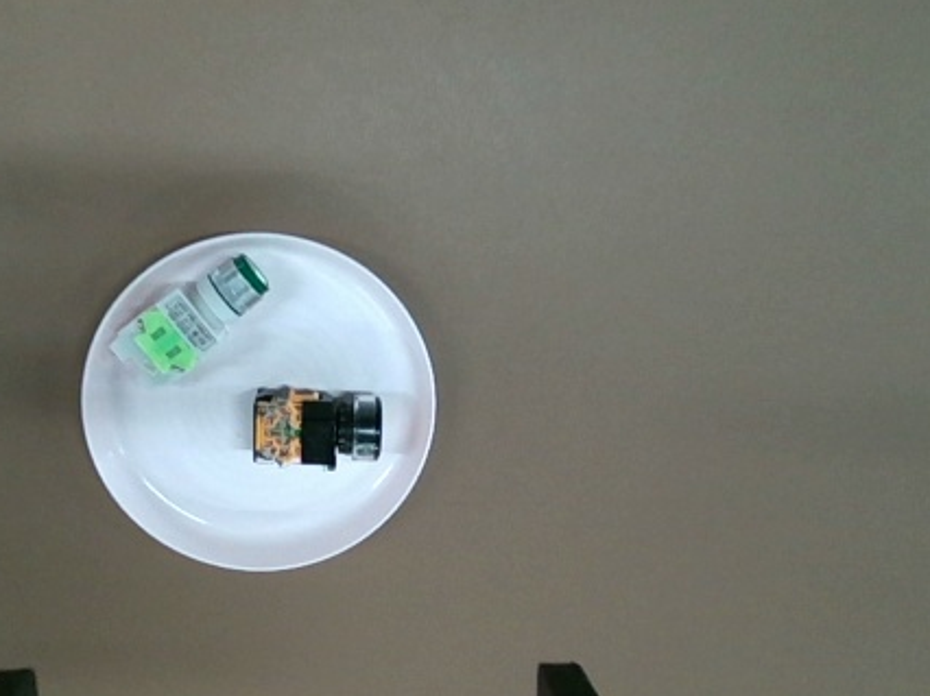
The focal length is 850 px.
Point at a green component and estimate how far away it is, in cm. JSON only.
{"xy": [160, 339], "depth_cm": 41.8}
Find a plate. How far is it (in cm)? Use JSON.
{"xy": [330, 328], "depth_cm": 44.9}
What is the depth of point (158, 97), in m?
0.418
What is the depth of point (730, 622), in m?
0.508
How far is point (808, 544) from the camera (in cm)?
49.7
